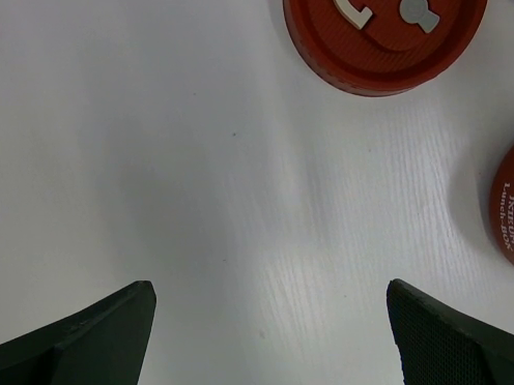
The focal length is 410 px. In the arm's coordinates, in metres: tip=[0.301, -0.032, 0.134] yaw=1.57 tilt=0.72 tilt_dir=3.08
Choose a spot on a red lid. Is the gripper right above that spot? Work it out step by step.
Red lid: pixel (373, 41)
Where the gripper would land: (260, 241)
Gap right in the image: about 0.066 m
Gap up in the image: about 0.117 m
Image right, in the arm's axes = (cos(yaw), sin(yaw)) = (cos(1.57), sin(1.57)) = (0.001, 1.000)
Image up, in the arm's axes = (-sin(yaw), cos(yaw)) = (-1.000, 0.001)
Move = gap right * image right + gap up * image up = 0.066 * (0.001, 1.000) + 0.117 * (-1.000, 0.001) = (-0.117, 0.066) m
New position = tip + move = (0.301, -0.032) + (-0.117, 0.066) = (0.184, 0.034) m
Distance to move = sqrt((-0.117)^2 + 0.066^2) = 0.134 m
Lined up (within 0.02 m)? 0.134 >= 0.02, so no
